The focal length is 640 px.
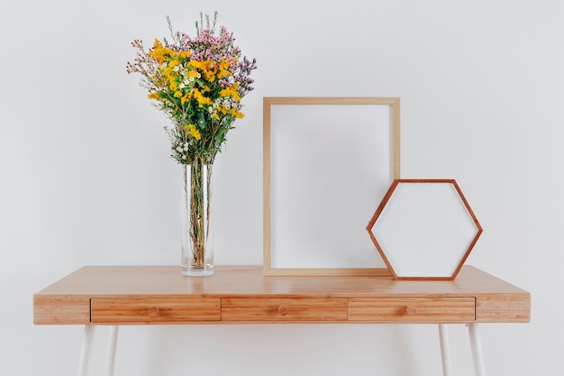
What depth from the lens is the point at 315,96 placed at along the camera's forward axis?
7.75 ft

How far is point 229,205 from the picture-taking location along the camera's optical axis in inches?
93.6

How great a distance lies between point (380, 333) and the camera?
2408mm

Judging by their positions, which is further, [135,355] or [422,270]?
[135,355]

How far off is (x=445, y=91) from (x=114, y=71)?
124cm

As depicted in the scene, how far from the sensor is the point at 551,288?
2.42m

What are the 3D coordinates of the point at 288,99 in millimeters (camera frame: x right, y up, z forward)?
(22, 283, 2035)

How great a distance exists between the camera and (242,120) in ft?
7.79

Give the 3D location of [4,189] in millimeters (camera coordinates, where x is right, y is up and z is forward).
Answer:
(-1028, -7, 2357)

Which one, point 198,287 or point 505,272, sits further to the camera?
point 505,272

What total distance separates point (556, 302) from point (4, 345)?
209cm

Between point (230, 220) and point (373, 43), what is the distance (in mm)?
853

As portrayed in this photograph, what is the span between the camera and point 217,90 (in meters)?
1.94

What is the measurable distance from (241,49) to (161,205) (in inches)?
25.7

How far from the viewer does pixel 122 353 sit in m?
2.38

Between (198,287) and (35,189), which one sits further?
(35,189)

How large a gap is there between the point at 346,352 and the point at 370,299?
683mm

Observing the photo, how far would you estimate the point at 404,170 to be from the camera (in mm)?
2377

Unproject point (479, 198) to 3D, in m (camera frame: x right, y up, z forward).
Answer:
(0.75, -0.04, 2.41)

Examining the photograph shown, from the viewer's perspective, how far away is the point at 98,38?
2.37 metres

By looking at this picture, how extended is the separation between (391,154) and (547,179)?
0.76 m
